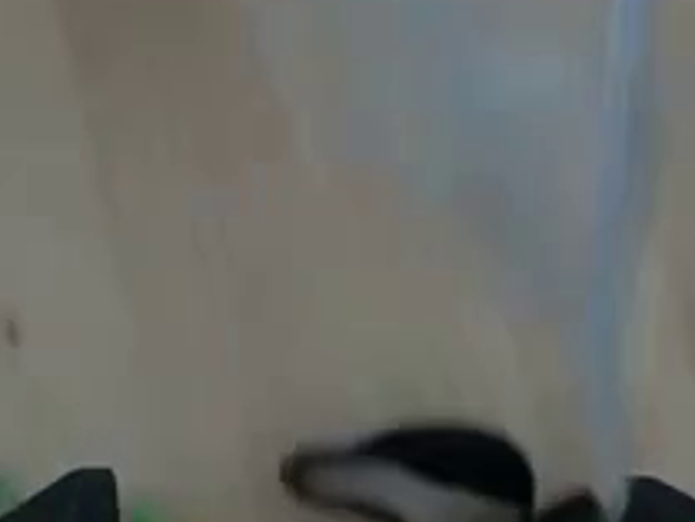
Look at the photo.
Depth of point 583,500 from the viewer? That's 245 mm.
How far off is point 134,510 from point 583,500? 100 mm
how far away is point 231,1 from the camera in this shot Depth: 272 mm.
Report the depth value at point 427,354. Maybe 260 mm.
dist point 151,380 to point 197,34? They're about 86 mm apart.
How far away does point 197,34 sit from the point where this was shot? Depth: 268 mm.
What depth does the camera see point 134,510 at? Around 236 mm.
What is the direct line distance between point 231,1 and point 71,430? It comes to 113 mm.
